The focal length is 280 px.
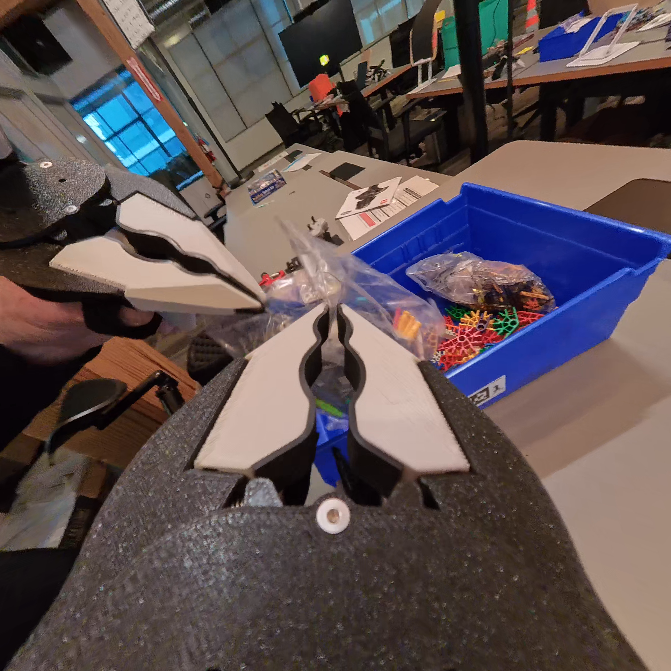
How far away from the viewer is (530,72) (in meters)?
1.566

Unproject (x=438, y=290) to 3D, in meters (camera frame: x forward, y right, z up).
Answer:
(0.322, 0.118, 0.051)

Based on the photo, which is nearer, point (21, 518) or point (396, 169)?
point (396, 169)

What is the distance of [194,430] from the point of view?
0.234ft

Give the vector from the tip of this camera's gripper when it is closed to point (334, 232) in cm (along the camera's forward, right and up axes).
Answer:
(74.4, -0.3, 31.4)

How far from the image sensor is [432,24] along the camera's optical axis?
7.072 feet

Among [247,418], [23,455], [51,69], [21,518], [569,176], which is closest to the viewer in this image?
[247,418]

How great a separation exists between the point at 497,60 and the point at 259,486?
9.391 ft

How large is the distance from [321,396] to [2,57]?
5.957 metres

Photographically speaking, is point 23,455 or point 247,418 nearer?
point 247,418

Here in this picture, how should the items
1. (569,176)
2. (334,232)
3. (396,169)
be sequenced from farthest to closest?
(396,169) > (334,232) > (569,176)

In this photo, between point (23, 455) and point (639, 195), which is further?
point (23, 455)

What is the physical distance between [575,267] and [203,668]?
1.093 ft

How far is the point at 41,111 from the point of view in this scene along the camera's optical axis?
3425mm

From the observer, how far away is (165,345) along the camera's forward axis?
289.9 cm

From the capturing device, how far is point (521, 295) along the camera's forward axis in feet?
0.947

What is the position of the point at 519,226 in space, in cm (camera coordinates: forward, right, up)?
(28.9, 18.8, 11.2)

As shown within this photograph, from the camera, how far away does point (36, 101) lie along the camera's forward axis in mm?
3407

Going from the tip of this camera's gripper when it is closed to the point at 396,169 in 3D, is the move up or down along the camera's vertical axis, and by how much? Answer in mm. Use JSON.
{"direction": "up", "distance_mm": 584}

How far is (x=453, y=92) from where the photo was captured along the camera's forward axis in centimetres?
203.3

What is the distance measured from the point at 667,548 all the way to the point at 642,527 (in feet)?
0.040

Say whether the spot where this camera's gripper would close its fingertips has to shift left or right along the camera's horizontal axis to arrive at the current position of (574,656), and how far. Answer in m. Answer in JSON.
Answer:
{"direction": "right", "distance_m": 0.031}

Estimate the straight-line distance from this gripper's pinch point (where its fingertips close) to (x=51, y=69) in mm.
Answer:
6731

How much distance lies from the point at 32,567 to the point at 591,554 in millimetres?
452

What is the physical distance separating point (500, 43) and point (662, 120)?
136.8cm

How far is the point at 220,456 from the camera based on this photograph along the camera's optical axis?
0.065 metres

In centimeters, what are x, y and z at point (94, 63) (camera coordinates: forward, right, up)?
(422.9, -361.5, 408.7)
